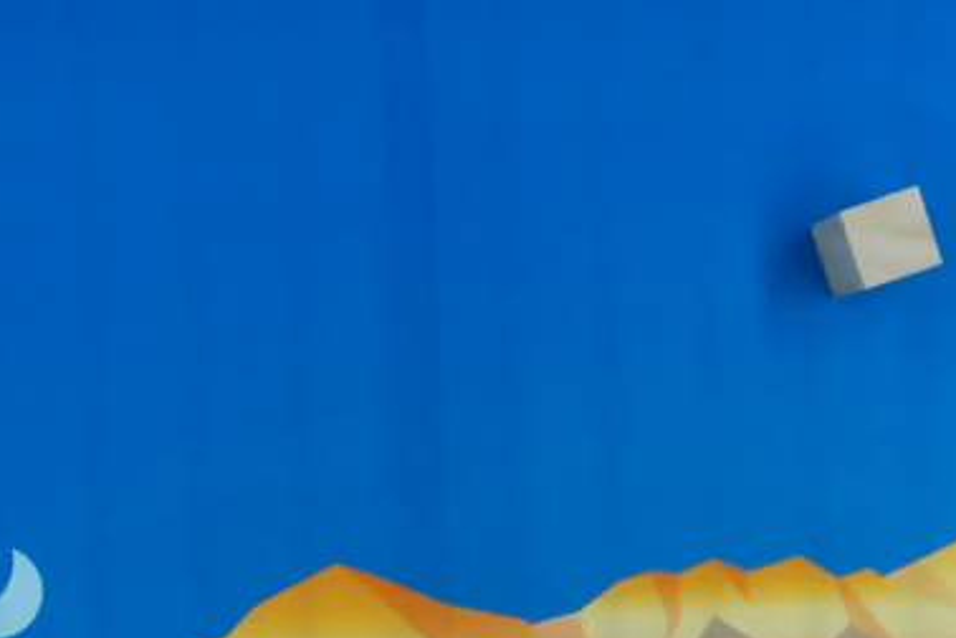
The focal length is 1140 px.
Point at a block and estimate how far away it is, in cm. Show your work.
Position in the image: (873, 239)
Edge pixels: (862, 204), (889, 283)
Size in pixels = √((889 - 862)² + (283 - 204)²) = 83 px
Physical size ≈ 3.1 cm
Distance = focal length · physical size / size in pixels = 1140 · 3.1 / 83 = 42.6 cm
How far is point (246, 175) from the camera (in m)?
0.448
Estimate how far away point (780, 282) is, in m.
0.450
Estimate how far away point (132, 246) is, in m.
0.448
